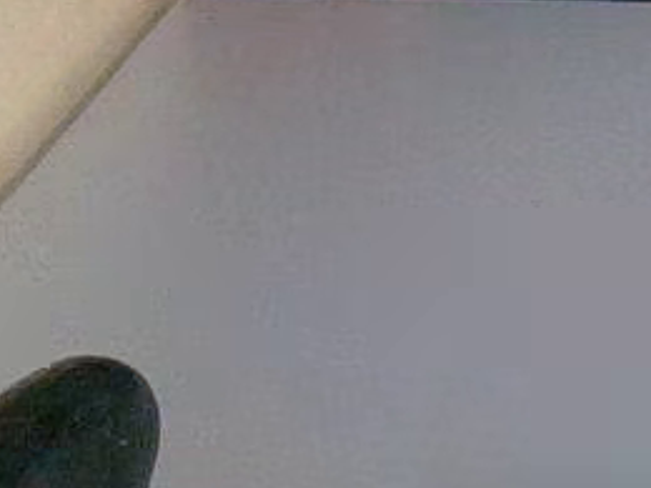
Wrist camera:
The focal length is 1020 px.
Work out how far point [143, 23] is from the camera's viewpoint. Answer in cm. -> Roughly 66.9 centimetres.
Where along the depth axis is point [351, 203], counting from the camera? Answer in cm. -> Roughly 42.3 centimetres.
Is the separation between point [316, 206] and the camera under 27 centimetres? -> No.
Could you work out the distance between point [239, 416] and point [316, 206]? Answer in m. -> Roughly 0.146 metres.
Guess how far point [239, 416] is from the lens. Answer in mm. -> Roughly 295 millimetres.
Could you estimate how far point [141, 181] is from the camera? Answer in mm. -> Roughly 449 millimetres.
